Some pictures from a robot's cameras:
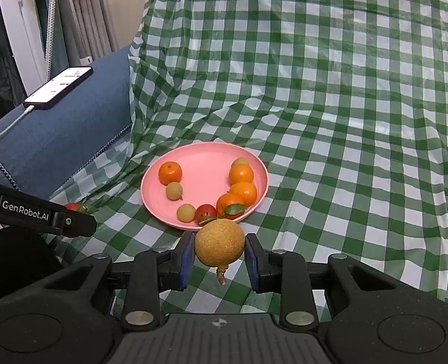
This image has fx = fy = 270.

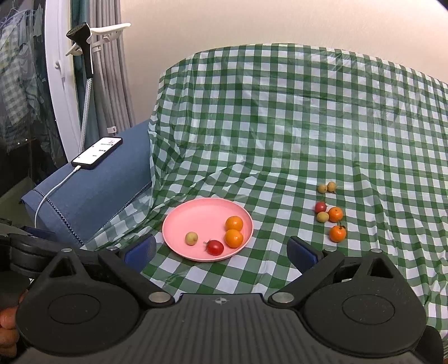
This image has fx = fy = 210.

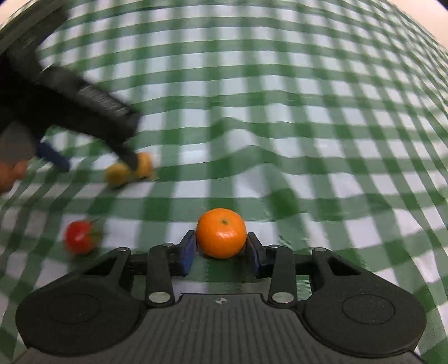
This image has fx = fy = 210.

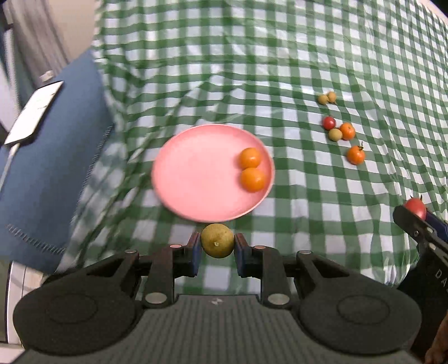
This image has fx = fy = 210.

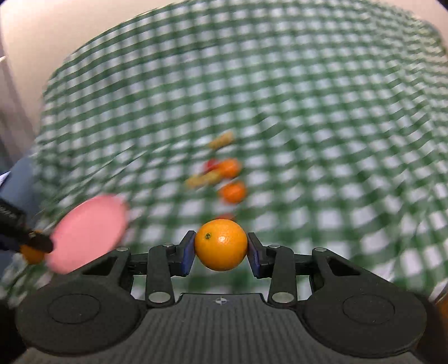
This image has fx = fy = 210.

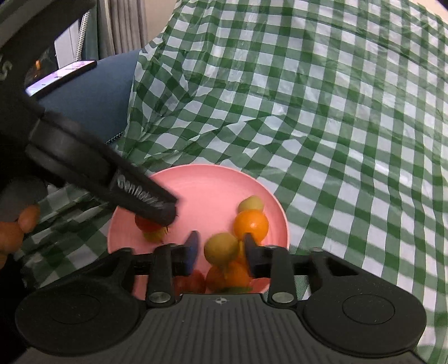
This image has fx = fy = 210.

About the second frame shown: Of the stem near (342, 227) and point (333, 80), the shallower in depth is the stem near (342, 227).
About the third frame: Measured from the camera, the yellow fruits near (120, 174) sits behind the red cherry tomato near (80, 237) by 7.1 cm.
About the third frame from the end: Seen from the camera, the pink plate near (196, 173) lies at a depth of 35.1 cm.
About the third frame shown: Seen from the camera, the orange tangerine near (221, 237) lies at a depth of 12.4 cm.
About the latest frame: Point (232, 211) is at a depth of 25.3 cm.
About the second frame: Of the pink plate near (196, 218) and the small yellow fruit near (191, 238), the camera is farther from the pink plate.
